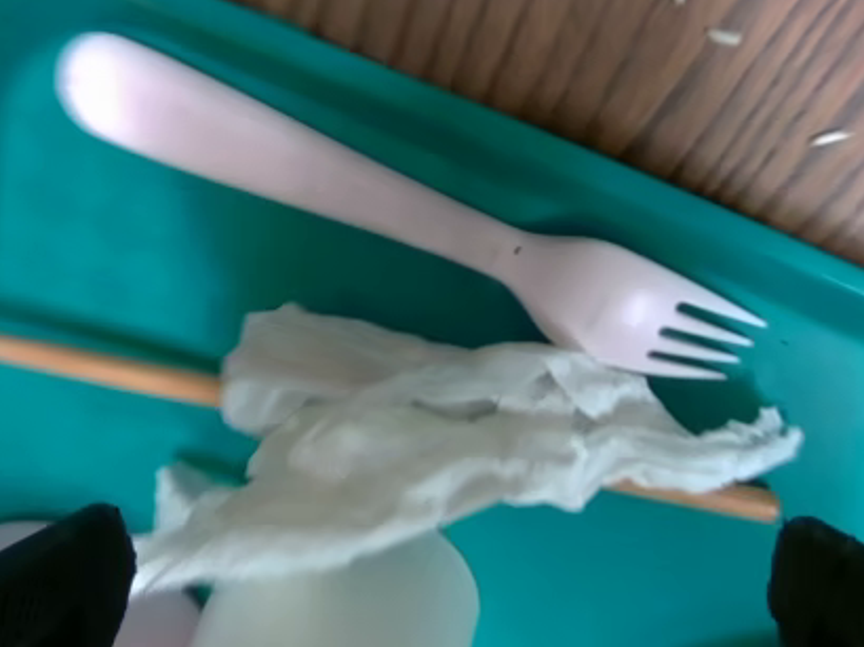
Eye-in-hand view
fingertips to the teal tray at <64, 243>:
5 inches
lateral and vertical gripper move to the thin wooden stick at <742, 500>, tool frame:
right: 3 inches, then down: 2 inches
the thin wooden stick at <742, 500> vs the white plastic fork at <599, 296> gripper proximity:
the white plastic fork
